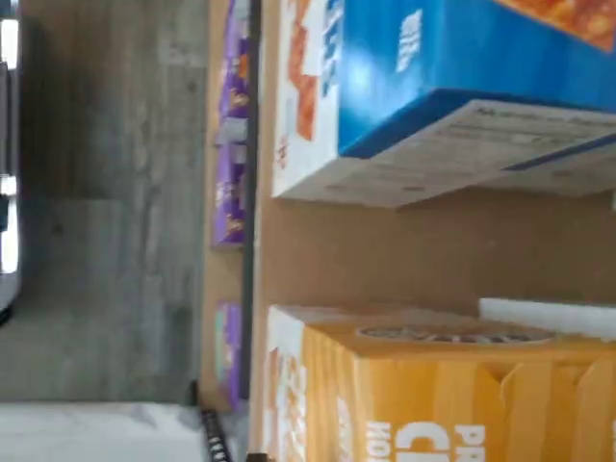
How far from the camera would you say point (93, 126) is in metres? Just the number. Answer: 0.997
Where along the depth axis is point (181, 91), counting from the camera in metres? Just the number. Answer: 1.038
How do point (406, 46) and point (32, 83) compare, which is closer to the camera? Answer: point (406, 46)
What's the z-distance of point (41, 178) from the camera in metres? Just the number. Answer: 0.973
